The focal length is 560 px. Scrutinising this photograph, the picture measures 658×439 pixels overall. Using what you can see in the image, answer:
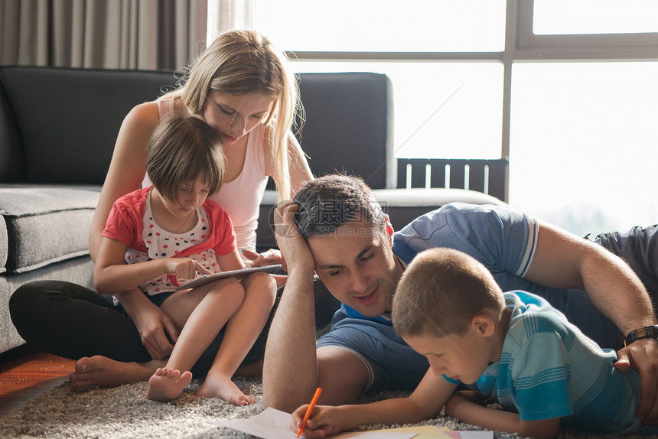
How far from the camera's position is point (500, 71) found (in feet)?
9.64

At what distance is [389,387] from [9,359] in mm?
990

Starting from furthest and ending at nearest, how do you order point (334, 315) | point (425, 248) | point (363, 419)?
point (334, 315)
point (425, 248)
point (363, 419)

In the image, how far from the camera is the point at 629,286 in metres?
0.90

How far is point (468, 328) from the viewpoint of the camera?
2.33ft

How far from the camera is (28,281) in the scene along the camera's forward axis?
1.32m

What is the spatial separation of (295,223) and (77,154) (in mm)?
1567

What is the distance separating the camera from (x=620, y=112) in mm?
2986

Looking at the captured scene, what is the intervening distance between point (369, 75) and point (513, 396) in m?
1.69

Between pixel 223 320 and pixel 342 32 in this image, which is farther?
pixel 342 32

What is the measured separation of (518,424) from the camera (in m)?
0.77

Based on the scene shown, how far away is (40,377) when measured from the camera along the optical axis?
1.25 metres

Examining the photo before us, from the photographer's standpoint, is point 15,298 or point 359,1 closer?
point 15,298

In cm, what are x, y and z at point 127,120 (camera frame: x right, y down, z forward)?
(-49, -24, 136)

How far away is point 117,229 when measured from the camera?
1.18 m

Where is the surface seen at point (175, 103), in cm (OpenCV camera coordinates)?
(-39, -29, 141)

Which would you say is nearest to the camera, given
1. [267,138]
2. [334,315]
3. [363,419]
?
[363,419]

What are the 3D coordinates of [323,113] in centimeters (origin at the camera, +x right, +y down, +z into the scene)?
(-2, -42, 220)

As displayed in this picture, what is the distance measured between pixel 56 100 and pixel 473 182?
173cm

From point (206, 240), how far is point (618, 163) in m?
2.55

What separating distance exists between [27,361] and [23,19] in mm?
2189

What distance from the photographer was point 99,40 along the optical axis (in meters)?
2.92

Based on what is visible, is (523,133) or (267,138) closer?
(267,138)
